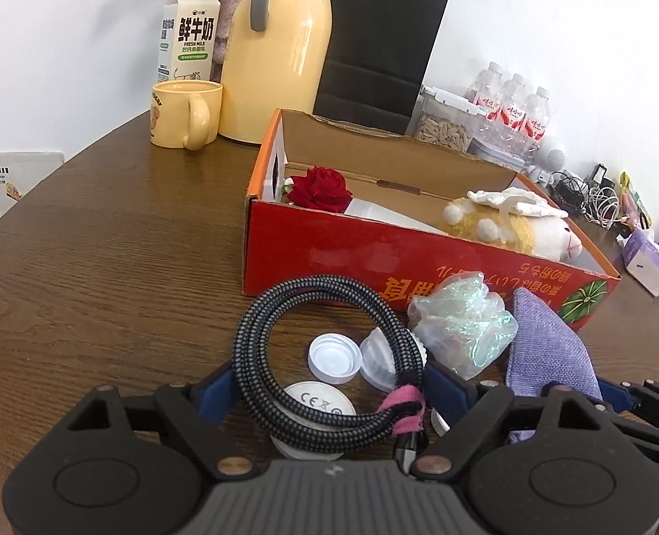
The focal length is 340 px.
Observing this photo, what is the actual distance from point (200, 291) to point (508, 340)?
0.195m

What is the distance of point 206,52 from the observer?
1.428ft

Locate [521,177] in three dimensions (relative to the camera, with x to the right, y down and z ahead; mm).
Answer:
(261, -126, 399)

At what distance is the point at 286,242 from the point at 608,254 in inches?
25.85

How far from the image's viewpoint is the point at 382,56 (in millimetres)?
480

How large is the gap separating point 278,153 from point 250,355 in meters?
0.229

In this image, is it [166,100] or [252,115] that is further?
[252,115]

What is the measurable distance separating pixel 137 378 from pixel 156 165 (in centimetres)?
27.6

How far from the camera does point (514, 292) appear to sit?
0.224 metres

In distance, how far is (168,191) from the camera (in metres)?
0.302

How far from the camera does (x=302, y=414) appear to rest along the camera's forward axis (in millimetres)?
128

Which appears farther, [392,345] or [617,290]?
[617,290]

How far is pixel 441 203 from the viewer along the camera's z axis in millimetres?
418

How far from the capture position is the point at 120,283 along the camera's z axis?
20.0 cm

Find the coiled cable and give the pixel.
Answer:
[261, 342]

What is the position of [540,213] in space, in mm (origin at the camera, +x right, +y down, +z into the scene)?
(181, -49, 249)

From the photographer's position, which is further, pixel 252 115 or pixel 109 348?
pixel 252 115

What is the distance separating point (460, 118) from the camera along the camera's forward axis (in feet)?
1.691
